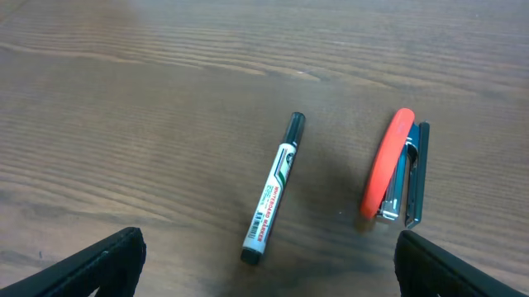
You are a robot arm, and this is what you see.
Input: To drag the red stapler at (395, 178) away from the black-and-white marker at (273, 191), should I pull it rightward in the picture?
(A) yes
(B) no
Output: (A)
Input: Turn this picture through a full turn: is the red stapler at (395, 178) then on the left or right of it?
(A) right
(B) left
Output: (A)
